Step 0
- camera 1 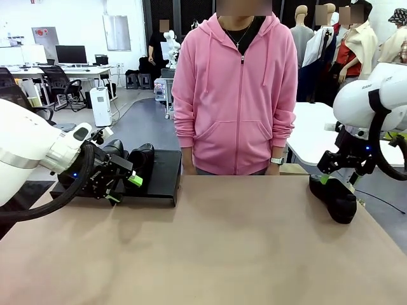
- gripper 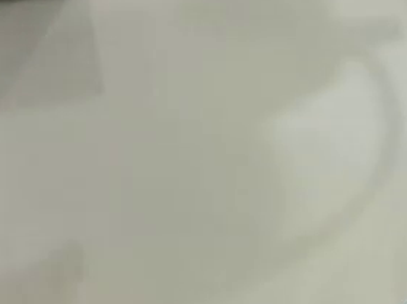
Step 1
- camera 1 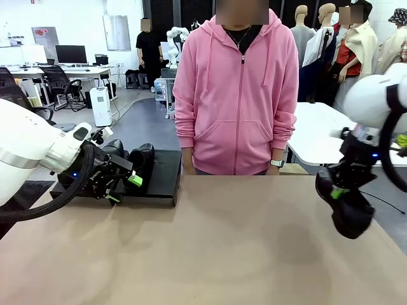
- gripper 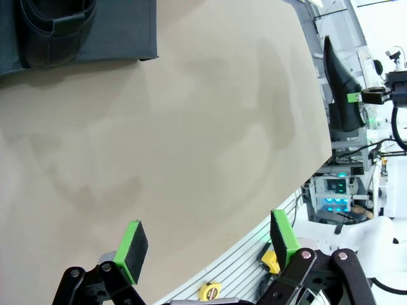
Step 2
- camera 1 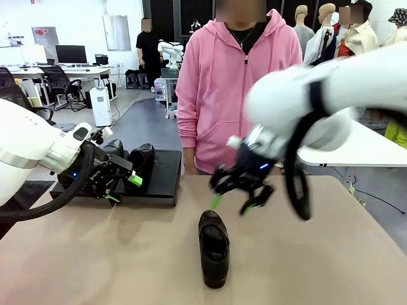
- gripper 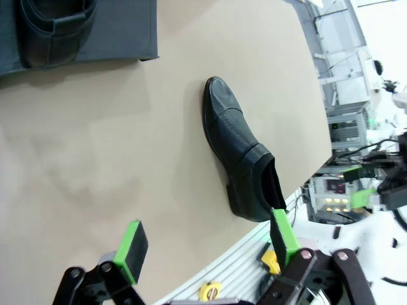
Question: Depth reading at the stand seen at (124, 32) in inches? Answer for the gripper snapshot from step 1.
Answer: 9.5

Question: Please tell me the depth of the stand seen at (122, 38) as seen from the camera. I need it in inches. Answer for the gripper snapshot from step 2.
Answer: 9.5

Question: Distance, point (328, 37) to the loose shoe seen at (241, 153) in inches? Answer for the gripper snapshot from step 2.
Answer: 141.6

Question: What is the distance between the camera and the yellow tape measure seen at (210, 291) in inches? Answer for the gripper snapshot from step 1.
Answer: 21.5

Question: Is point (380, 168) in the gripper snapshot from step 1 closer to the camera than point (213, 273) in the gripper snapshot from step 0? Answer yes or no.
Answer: no

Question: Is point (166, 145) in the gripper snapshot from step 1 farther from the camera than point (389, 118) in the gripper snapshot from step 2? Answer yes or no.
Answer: no

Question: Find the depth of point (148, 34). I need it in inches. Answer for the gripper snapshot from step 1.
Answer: 10.3

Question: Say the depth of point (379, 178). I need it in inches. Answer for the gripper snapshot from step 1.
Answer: 79.4

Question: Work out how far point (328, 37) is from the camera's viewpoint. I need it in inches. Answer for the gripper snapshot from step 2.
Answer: 113.1

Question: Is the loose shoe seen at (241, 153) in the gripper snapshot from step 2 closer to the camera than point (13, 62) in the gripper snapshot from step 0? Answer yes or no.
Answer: no

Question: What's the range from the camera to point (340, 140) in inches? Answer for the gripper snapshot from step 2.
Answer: 94.8

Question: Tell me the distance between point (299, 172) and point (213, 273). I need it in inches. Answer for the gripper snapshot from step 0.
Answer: 4.8

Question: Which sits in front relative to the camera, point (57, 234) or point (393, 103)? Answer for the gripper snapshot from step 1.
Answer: point (57, 234)

